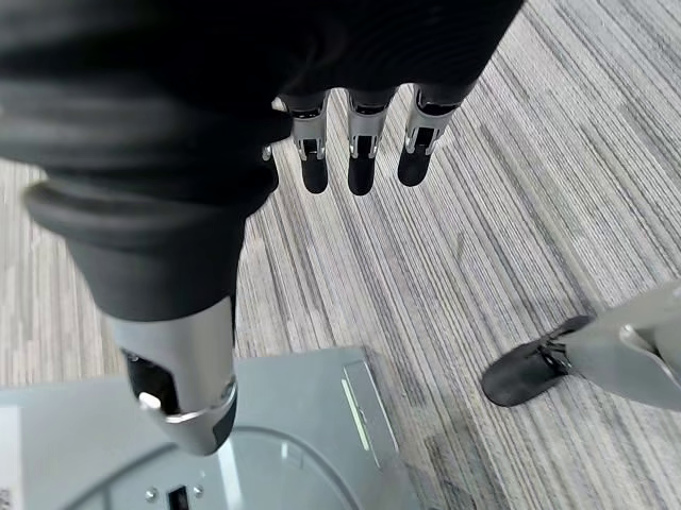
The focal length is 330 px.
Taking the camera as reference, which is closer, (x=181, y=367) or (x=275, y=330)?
(x=181, y=367)

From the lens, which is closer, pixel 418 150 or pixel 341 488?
pixel 418 150

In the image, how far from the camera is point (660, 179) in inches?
19.12

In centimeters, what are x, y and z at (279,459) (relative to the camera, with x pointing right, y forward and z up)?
(-3.9, 28.8, -16.2)

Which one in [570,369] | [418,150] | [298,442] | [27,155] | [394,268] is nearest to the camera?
[27,155]

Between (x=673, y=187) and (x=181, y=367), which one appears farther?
(x=673, y=187)

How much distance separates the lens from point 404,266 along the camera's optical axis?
0.599 meters

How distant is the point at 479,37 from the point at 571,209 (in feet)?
1.883

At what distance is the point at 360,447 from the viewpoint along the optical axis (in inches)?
15.73

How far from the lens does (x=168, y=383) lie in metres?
0.072

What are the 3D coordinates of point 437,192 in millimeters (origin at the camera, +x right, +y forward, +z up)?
(203, 604, 140)

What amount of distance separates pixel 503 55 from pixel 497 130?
0.147 metres

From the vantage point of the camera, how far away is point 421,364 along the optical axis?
55.5cm

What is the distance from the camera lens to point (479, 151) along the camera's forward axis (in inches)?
23.31

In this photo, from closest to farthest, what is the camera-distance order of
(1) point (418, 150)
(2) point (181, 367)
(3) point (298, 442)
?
1. (2) point (181, 367)
2. (1) point (418, 150)
3. (3) point (298, 442)

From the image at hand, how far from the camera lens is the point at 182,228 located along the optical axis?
0.054 m

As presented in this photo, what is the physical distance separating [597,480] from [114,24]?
646 millimetres

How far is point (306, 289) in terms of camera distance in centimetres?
66.8

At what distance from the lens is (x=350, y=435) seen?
39.4 cm

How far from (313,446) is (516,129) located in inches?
23.28

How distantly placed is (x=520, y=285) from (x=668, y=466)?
0.953 feet

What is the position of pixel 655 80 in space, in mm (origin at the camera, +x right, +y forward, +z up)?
(514, 509, 296)

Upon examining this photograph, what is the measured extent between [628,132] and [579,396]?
0.408 metres
